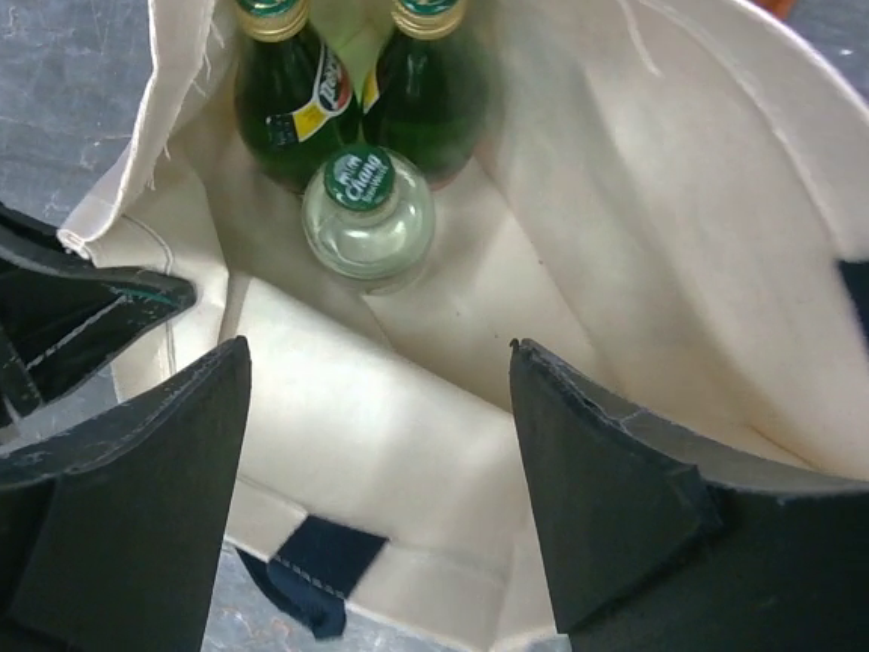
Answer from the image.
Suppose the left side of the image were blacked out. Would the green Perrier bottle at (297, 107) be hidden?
yes
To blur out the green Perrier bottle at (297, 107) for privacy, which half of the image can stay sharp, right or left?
right
